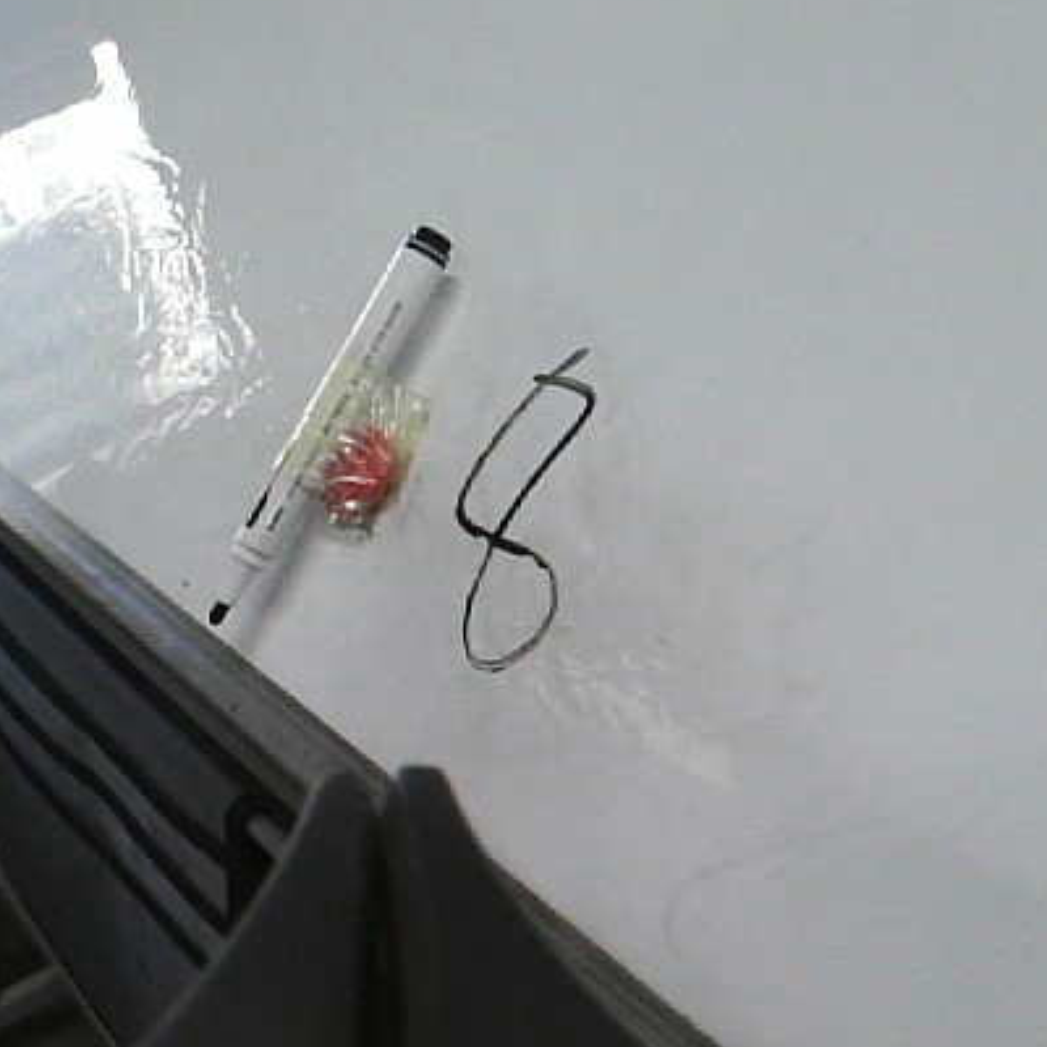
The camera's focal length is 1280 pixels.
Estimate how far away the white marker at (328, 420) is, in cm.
41.7
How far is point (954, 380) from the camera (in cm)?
28.6
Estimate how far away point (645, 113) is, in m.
0.372
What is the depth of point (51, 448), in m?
0.538
